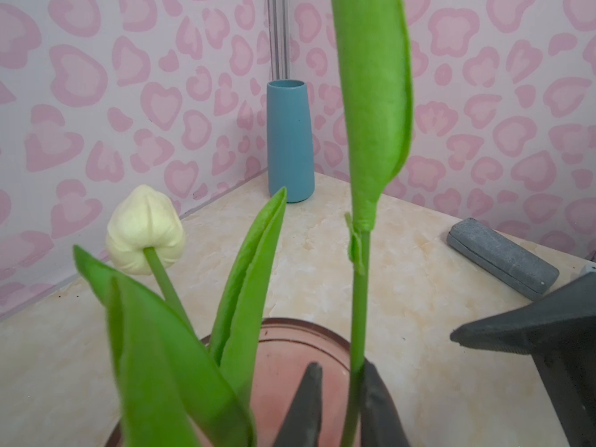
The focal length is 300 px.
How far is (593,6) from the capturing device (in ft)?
1.236

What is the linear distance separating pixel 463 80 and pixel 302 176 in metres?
0.356

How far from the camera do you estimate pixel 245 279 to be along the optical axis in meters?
0.129

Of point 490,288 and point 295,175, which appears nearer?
point 490,288

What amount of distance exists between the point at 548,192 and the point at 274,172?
54.2 centimetres

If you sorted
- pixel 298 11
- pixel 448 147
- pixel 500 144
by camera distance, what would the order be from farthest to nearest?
1. pixel 298 11
2. pixel 448 147
3. pixel 500 144

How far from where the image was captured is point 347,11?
0.075 metres

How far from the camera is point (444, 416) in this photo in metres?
0.303

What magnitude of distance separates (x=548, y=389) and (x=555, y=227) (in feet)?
1.746

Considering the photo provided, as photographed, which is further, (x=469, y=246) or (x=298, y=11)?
(x=298, y=11)

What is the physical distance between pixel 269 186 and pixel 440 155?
0.378 meters

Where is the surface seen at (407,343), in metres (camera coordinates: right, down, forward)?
(0.139, 0.141, 0.370)

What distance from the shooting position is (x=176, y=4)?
1.682ft

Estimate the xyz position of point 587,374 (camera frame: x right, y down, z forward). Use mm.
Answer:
(158, 77, 147)

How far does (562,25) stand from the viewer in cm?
40.7

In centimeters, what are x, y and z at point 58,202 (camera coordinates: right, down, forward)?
(-33.5, -3.1, 47.7)

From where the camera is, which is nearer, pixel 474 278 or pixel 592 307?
pixel 592 307

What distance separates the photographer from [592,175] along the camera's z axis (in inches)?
18.27

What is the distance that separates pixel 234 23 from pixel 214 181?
303 millimetres

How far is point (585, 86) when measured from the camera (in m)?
0.420

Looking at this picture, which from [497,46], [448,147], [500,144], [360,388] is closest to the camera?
[360,388]

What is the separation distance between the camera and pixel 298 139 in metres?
0.568

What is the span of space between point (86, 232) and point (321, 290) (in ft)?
1.234
